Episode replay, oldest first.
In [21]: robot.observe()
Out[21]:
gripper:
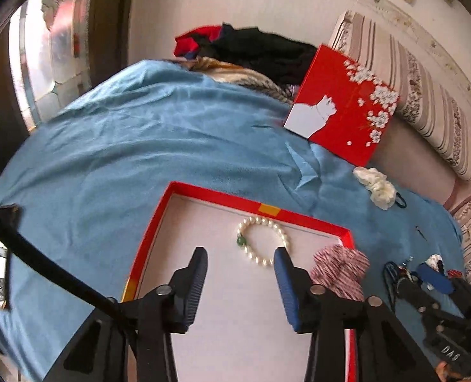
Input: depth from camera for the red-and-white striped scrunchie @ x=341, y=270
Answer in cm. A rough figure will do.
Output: 19 centimetres
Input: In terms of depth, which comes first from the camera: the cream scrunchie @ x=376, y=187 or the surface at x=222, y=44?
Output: The cream scrunchie @ x=376, y=187
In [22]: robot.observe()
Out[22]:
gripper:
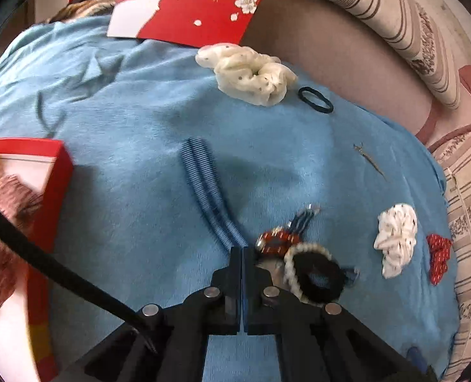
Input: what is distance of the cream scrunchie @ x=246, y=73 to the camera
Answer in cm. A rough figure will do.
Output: 19 centimetres
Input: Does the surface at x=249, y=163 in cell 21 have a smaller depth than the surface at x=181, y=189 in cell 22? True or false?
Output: False
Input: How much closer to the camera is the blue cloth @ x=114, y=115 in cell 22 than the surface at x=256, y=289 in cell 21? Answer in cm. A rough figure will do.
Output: 5 centimetres
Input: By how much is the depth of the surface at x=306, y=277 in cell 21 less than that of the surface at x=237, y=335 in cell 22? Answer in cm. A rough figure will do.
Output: 2 centimetres
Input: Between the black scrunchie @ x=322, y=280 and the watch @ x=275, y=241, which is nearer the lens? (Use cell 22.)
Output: The black scrunchie
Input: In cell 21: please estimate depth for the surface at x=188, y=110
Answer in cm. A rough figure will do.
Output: 38 centimetres
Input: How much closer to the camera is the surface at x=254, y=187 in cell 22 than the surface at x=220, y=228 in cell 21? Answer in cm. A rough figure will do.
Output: 8 centimetres
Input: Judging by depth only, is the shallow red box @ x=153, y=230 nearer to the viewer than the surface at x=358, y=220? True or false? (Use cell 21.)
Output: True
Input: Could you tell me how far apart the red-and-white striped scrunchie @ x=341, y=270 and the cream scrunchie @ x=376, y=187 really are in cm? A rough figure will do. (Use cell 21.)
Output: 25 centimetres
